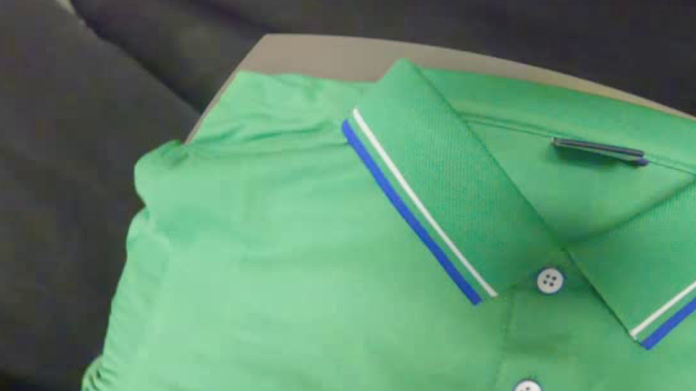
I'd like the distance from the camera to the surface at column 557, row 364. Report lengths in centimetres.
~10.2 centimetres.

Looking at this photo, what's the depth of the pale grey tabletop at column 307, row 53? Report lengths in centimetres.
~18.5 centimetres.

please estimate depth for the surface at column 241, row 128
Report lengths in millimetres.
~169 millimetres.

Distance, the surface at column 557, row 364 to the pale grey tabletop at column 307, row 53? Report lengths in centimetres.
~18.0 centimetres.

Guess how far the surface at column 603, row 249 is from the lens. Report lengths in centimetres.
~11.0 centimetres.

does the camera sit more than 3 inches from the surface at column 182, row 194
Yes.

